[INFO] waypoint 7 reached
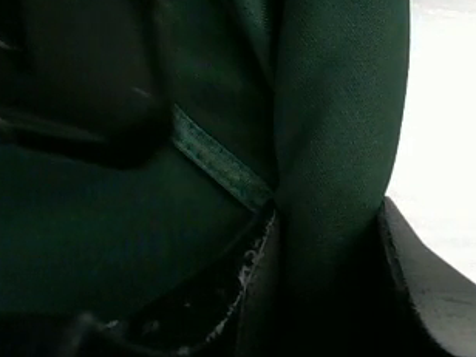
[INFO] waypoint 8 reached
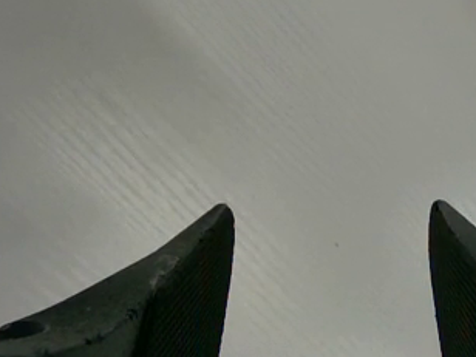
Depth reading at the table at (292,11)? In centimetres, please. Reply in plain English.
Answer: The table at (292,11) appears at a camera distance of 28.2 cm.
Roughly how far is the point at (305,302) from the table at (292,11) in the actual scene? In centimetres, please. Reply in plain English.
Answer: Measured point to point, the point at (305,302) and the table at (292,11) are 13.7 cm apart.
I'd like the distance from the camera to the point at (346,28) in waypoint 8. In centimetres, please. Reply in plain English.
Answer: The point at (346,28) in waypoint 8 is at a depth of 29.8 cm.
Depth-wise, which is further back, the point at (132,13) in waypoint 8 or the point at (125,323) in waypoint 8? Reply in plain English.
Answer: Of the point at (132,13) in waypoint 8 and the point at (125,323) in waypoint 8, the one with the larger depth is the point at (132,13) in waypoint 8.
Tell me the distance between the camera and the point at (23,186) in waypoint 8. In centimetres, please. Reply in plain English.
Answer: The point at (23,186) in waypoint 8 lies at roughly 23.0 cm from the camera.
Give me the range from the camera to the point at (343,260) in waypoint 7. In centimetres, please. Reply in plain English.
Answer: The point at (343,260) in waypoint 7 sits 13.5 cm from the camera.
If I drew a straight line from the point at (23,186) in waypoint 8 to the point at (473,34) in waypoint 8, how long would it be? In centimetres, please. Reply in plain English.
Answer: The 3D distance between the point at (23,186) in waypoint 8 and the point at (473,34) in waypoint 8 comes to 26.1 cm.
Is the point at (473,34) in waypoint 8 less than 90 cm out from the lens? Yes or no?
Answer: Yes
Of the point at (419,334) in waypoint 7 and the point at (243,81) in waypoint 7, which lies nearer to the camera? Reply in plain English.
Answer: The point at (419,334) in waypoint 7 and the point at (243,81) in waypoint 7 differ in depth, and the closer of them is the point at (419,334) in waypoint 7.
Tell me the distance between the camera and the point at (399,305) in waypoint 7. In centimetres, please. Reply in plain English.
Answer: The camera sees the point at (399,305) in waypoint 7 at a depth of 8.8 cm.
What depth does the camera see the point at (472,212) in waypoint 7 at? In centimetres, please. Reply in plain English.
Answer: The point at (472,212) in waypoint 7 is at a depth of 15.9 cm.
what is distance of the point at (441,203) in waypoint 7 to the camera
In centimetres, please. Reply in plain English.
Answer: In camera coordinates, the point at (441,203) in waypoint 7 has a depth of 15.9 cm.
